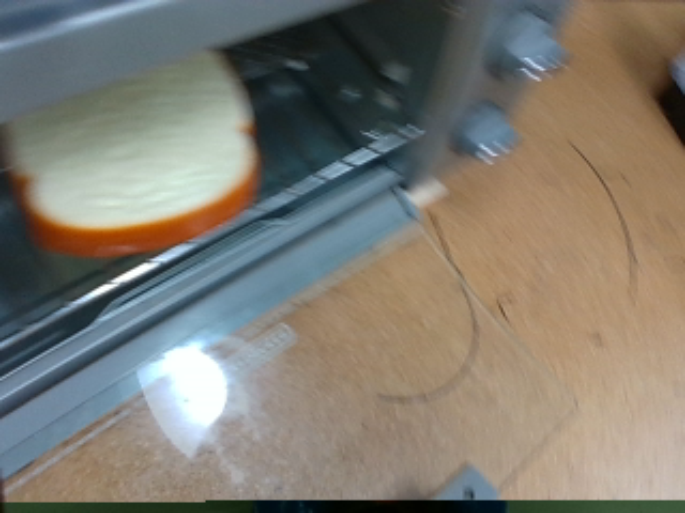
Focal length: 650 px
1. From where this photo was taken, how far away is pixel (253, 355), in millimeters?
345
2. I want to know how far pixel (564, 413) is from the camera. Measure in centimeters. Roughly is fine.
44
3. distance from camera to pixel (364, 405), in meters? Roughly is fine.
0.41
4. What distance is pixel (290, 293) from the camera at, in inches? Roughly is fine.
14
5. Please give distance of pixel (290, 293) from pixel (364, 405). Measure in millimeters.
97
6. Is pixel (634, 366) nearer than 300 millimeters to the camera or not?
no
